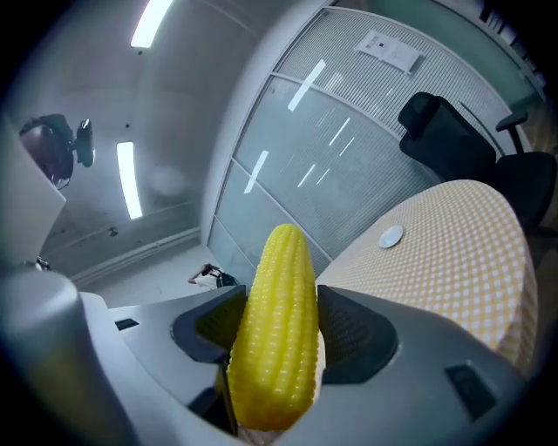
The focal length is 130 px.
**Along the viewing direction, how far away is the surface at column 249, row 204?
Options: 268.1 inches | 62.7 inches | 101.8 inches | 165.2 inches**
62.7 inches

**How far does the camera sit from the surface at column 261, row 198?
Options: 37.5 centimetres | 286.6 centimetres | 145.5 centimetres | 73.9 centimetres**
145.5 centimetres

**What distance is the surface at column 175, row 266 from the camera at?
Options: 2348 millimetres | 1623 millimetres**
2348 millimetres

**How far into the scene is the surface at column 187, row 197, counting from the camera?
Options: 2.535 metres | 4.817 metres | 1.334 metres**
2.535 metres

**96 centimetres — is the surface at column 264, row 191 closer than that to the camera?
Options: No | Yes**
No

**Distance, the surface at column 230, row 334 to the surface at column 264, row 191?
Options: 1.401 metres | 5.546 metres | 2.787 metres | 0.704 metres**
1.401 metres

